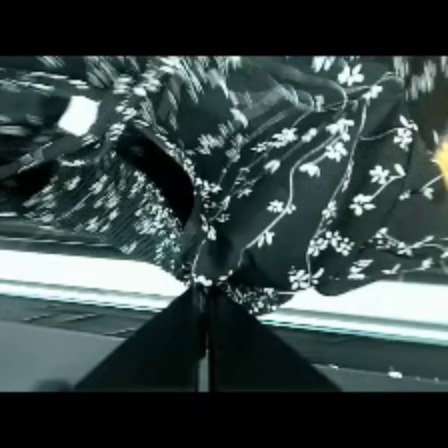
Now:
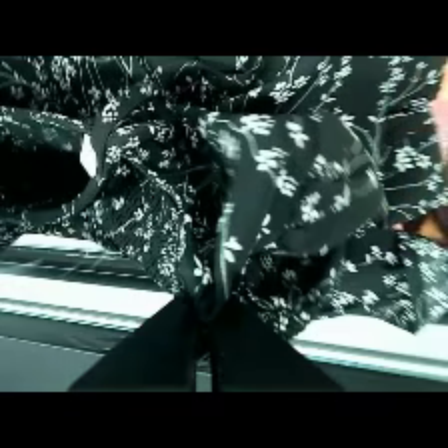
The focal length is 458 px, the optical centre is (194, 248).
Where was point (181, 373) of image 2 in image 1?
on the gripper
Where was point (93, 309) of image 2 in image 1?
[21, 279]
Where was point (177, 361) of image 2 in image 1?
on the gripper
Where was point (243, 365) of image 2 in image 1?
on the gripper
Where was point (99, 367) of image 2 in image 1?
on the gripper
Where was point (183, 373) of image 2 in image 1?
on the gripper
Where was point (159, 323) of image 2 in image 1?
on the gripper
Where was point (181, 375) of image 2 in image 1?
on the gripper
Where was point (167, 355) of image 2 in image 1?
on the gripper
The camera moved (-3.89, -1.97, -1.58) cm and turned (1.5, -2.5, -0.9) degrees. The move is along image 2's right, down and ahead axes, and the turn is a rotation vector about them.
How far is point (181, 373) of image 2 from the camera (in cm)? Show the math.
Match in image 1: it moves with the camera, so can't triangulate
Estimated depth ≈ 10.0 cm
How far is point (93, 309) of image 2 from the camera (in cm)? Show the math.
Match in image 1: (21, 279)
Lens distortion: small
With the camera's turn undone = (21, 279) rotated by (-1.5, 2.5, 0.9) degrees = (43, 288)
Parallax in x = 43 - 93 = -50 px
Pixels from centre = 43 - 194 = -151 px
Depth = (focal length · move right - pixels from centre · move ahead) / parallax = (458 · (-3.89) - (-151) · (-1.58)) / (-50) = (-1781.62 - 238.58) / (-50) = -2020.2 / (-50) = 40.4 cm
